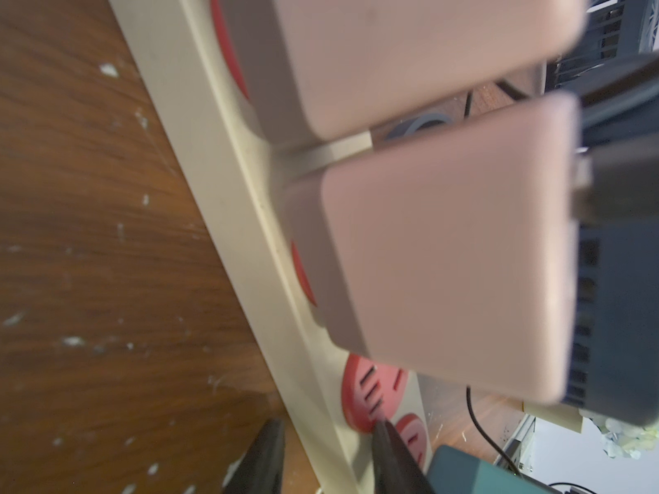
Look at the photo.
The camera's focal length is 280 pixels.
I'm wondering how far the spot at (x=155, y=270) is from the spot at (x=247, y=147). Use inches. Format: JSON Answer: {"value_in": 1.6}
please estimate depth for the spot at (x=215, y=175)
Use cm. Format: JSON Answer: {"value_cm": 6.9}
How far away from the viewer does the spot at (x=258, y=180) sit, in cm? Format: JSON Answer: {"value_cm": 6.4}
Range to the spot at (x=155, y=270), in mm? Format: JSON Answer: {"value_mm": 73}
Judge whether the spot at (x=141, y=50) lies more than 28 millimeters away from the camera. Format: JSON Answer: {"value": true}
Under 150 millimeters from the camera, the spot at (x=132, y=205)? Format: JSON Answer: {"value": true}
